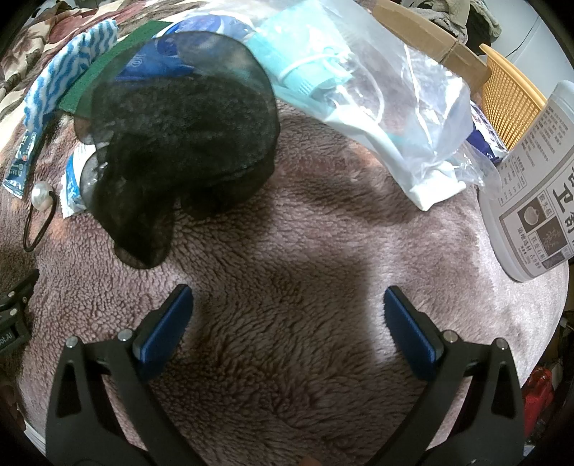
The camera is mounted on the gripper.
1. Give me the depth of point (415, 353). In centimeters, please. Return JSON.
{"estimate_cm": 6}
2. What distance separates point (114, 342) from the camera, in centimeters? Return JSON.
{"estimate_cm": 5}
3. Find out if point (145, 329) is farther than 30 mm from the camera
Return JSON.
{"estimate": true}
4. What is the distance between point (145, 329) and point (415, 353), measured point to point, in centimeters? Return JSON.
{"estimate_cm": 10}
